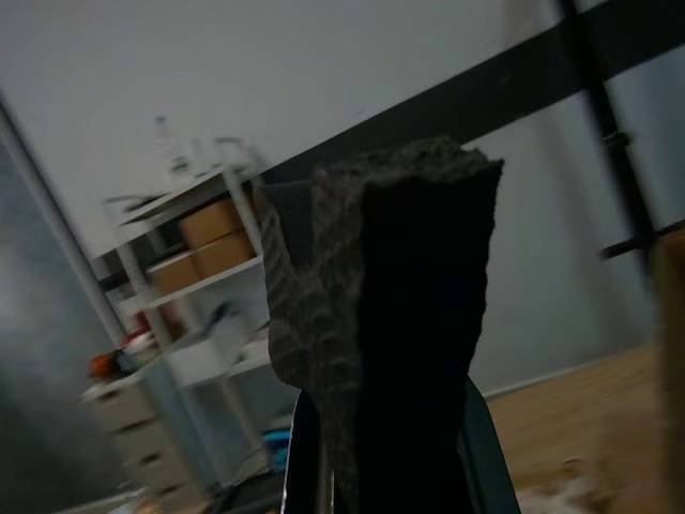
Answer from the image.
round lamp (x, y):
no round lamp in view
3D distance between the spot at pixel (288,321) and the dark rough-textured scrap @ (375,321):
3.3 centimeters
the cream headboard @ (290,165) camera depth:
no cream headboard visible
